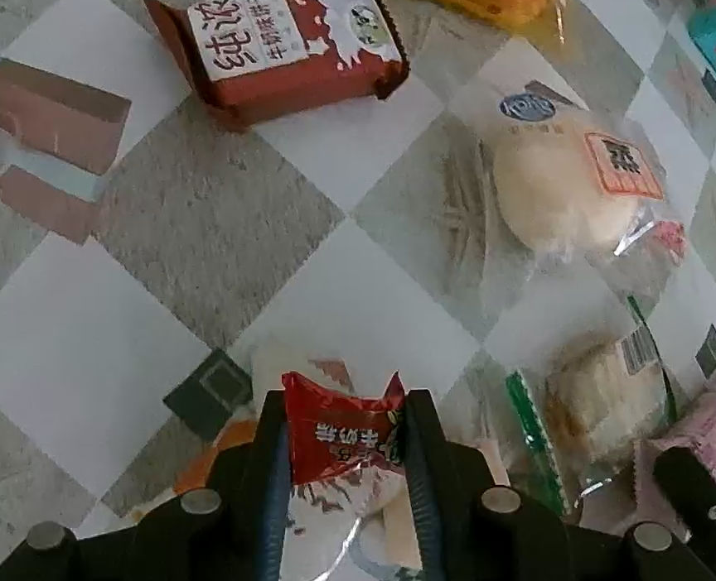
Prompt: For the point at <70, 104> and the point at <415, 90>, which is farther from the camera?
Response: the point at <415, 90>

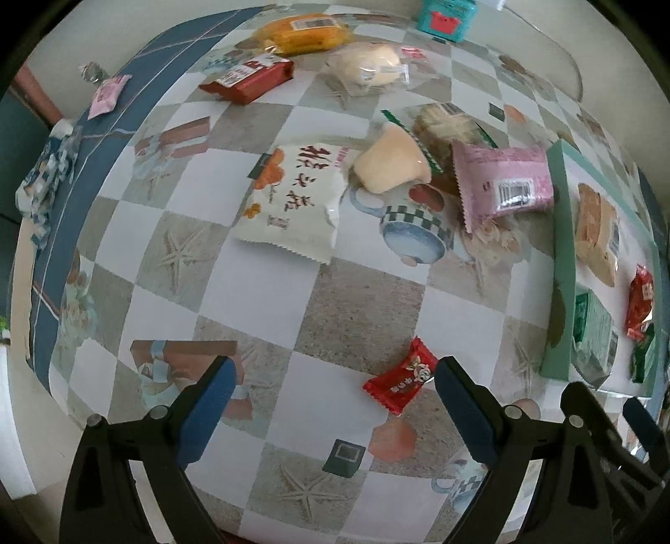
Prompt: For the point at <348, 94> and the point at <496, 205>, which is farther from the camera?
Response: the point at <348, 94>

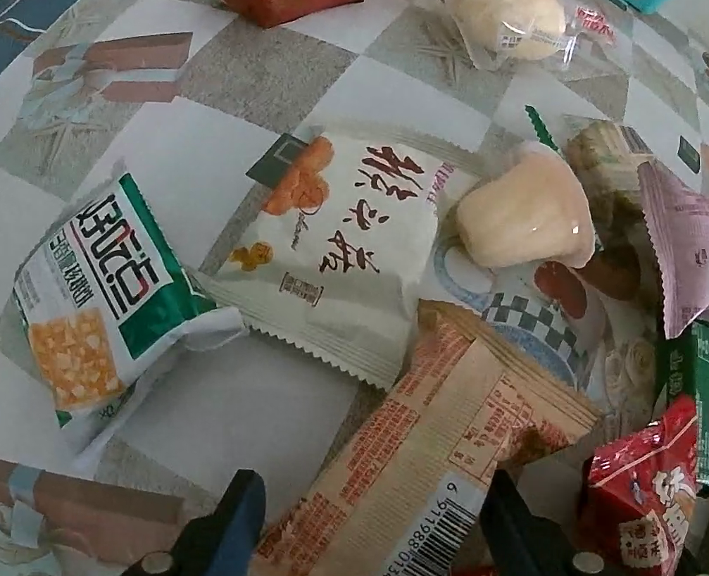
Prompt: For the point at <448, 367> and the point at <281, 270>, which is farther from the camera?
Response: the point at <281, 270>

